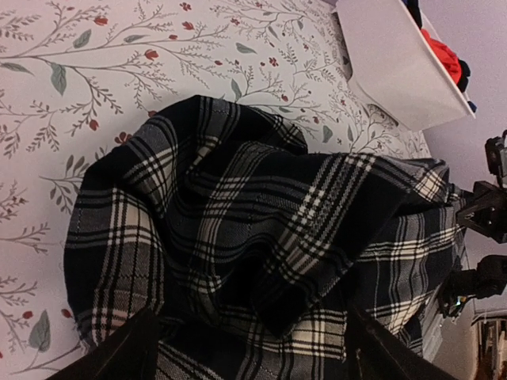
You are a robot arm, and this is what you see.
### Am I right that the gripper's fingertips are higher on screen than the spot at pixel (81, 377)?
yes

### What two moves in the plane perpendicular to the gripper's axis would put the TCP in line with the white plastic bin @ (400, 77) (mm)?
241mm right, 89mm up

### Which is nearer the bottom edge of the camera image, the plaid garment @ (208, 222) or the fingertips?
the fingertips

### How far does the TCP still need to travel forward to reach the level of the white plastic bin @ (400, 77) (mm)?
348mm

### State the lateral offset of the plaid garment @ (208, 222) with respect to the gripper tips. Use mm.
28mm left

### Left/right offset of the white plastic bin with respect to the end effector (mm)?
241mm right

